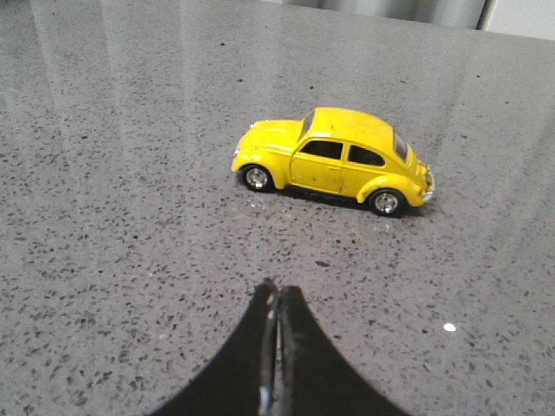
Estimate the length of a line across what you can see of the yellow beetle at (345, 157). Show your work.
Physical size: about 10.5 cm
Endpoints: (241, 138), (432, 174)
Apparent size = sqrt((432 - 241)^2 + (174 - 138)^2) = 194 px
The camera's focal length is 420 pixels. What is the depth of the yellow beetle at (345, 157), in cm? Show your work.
Depth = focal length * physical size / apparent size = 420 * 10.5 / 194 = 22.7 cm
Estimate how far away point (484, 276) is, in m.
0.195
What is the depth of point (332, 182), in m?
0.219
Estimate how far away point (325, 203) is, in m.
0.226
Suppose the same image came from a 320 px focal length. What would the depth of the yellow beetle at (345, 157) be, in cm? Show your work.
Depth = focal length * physical size / apparent size = 320 * 10.5 / 194 = 17.3 cm
